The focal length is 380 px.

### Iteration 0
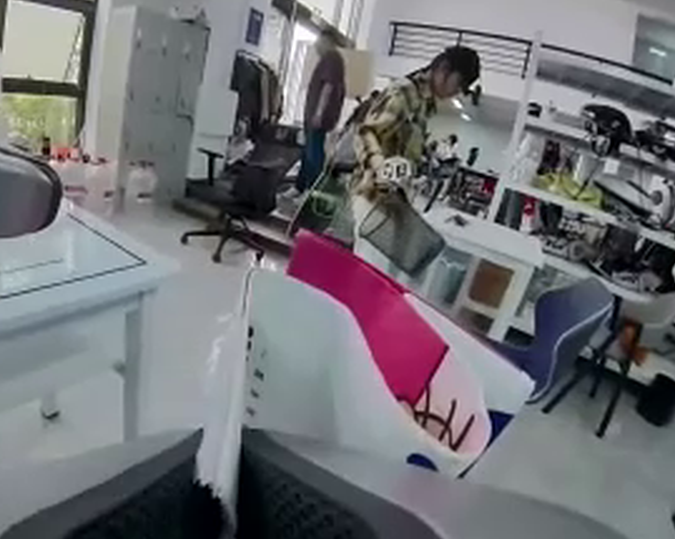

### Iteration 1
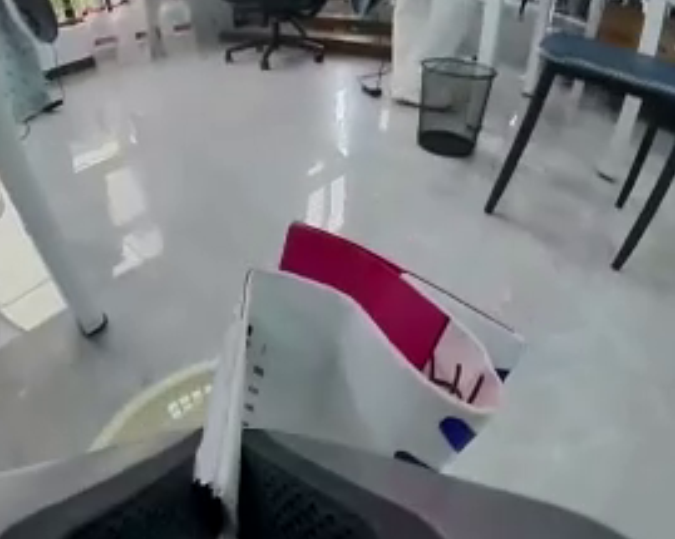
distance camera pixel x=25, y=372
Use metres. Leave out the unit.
0.53
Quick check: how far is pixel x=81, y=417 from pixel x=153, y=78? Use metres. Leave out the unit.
2.25
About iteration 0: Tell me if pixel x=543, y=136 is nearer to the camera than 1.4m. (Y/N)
N.
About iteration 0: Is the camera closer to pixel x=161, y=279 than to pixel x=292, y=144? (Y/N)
Y.
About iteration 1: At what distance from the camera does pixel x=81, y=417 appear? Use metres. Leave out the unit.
0.49
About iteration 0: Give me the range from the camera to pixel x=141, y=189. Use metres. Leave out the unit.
3.02
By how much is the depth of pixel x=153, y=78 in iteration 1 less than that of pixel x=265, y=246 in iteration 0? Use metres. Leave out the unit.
1.13
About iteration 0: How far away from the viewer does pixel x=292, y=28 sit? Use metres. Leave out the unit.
4.85
